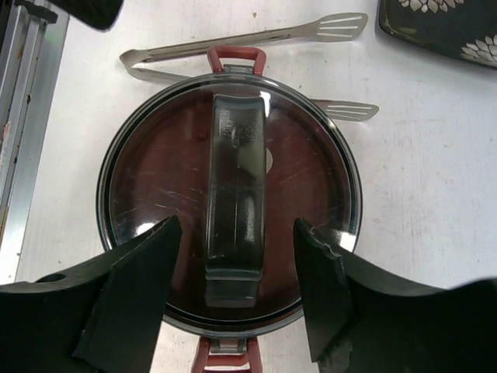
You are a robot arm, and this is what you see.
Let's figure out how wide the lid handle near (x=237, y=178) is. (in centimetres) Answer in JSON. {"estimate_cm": 2.3}
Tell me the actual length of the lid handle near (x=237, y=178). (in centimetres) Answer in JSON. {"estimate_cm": 9.6}
